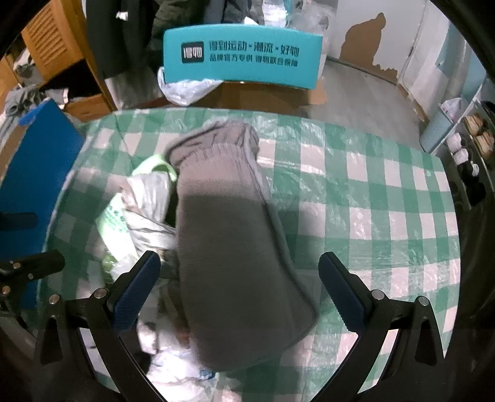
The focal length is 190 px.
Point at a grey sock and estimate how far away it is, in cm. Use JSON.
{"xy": [235, 235], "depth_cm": 12.6}
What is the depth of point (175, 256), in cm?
13.1
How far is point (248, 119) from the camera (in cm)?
21.4
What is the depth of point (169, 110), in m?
0.225
